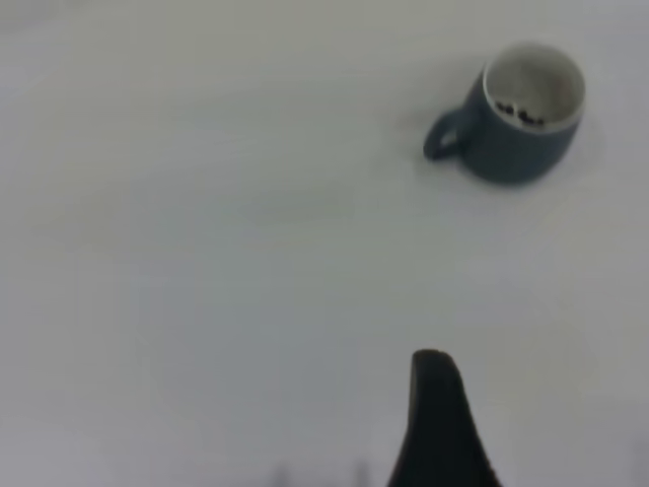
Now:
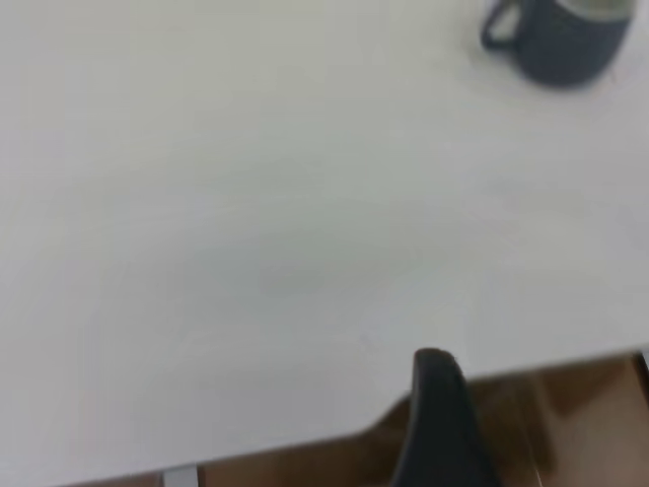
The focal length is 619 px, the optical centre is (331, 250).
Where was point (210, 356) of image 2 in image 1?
[248, 449]
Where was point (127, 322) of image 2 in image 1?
[170, 402]
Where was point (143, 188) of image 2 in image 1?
[198, 258]
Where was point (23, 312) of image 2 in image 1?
[70, 380]
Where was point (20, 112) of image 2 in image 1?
[83, 162]
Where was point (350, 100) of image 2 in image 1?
[417, 183]
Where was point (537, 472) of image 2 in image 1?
out of view
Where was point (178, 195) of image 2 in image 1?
[233, 269]
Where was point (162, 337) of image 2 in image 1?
[203, 422]
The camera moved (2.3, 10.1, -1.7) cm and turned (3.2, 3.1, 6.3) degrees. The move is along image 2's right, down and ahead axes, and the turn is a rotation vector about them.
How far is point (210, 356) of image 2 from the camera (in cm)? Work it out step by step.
Match in image 1: (248, 449)
Lens distortion: small
With the camera's turn undone = (248, 449) rotated by (-3.2, -3.1, -6.3) degrees = (237, 500)
Shift in y = 500 - 356 = 144 px
Pixels from centre = 500 - 250 = 250 px
Depth = (focal length * move down - pixels from centre * move ahead) / shift = (619 * 10.1 - 250 * (-1.7)) / 144 = (6251.9 - (-425)) / 144 = 6676.9 / 144 = 46.4 cm
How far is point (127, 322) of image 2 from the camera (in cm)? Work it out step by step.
Match in image 1: (170, 402)
Lens distortion: small
With the camera's turn undone = (170, 402) rotated by (-3.2, -3.1, -6.3) degrees = (151, 461)
Shift in y = 461 - 322 = 139 px
Pixels from centre = 461 - 250 = 211 px
Depth = (focal length * move down - pixels from centre * move ahead) / shift = (619 * 10.1 - 211 * (-1.7)) / 139 = (6251.9 - (-358.7)) / 139 = 6610.6 / 139 = 47.6 cm
